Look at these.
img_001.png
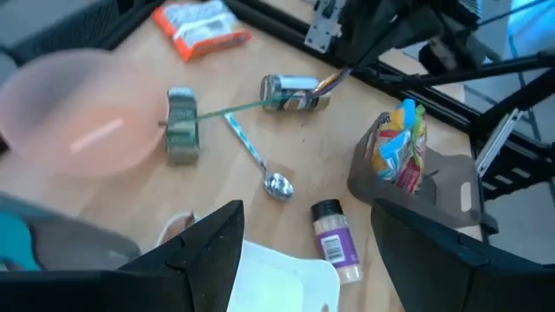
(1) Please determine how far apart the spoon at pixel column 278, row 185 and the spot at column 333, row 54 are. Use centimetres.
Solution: approximately 34.2 centimeters
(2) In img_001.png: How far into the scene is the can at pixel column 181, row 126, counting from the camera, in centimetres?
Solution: approximately 37.8 centimeters
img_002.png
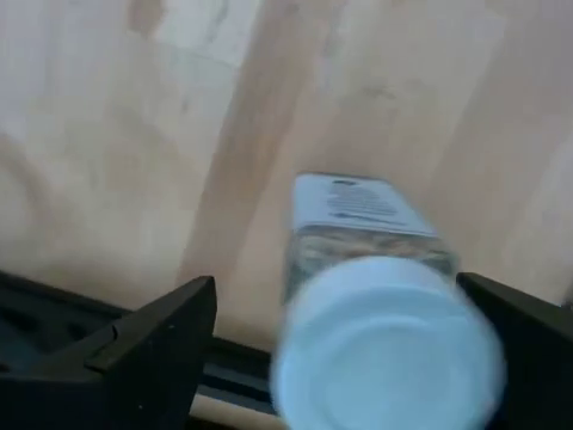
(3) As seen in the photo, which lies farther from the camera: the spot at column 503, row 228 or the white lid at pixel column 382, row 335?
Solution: the spot at column 503, row 228
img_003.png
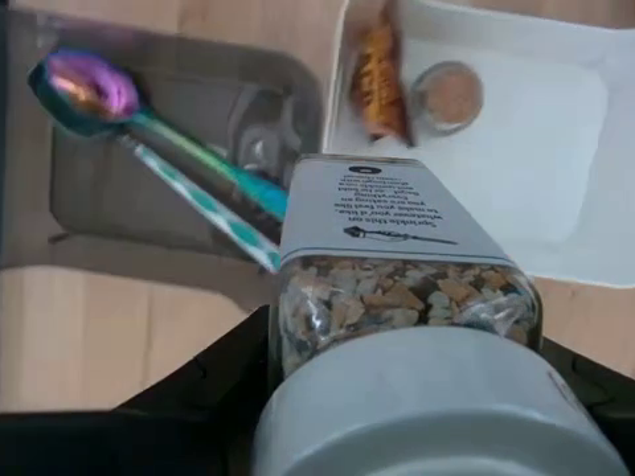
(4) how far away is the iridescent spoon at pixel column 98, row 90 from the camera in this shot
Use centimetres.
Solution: approximately 26.5 centimeters
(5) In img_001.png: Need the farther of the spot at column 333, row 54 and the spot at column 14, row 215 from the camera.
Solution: the spot at column 333, row 54
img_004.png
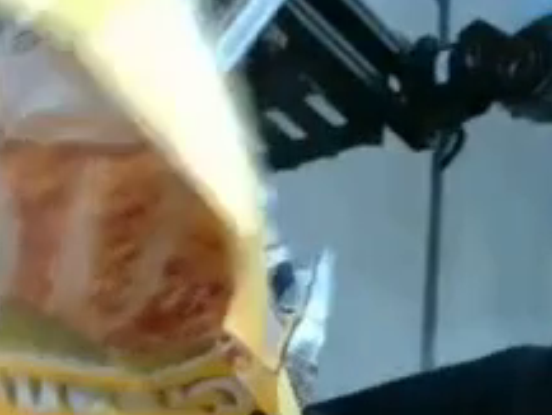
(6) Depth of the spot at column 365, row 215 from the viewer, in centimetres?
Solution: approximately 230.3 centimeters
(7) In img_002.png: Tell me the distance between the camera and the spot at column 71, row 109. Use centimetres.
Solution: approximately 16.2 centimeters
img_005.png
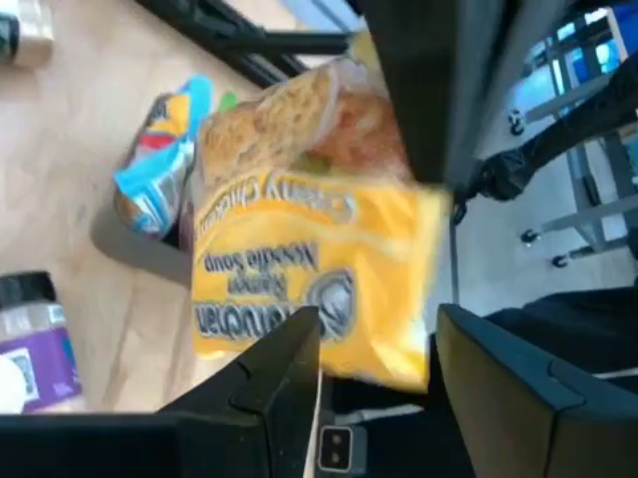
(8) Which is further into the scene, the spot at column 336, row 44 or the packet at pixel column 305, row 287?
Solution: the spot at column 336, row 44
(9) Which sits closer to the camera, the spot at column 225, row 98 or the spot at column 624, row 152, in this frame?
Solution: the spot at column 225, row 98
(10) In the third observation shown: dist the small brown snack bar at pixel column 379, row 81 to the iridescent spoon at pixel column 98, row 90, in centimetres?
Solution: approximately 17.3 centimeters
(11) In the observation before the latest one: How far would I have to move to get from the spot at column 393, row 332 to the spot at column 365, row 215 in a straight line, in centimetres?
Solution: approximately 33.1 centimeters
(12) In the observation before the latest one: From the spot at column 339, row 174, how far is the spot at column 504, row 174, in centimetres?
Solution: approximately 106.7 centimeters
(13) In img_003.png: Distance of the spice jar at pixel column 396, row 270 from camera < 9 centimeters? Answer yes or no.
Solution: yes
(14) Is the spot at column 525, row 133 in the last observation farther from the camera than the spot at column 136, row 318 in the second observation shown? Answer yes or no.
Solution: yes
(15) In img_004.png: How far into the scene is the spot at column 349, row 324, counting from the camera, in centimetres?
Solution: approximately 213.0 centimeters
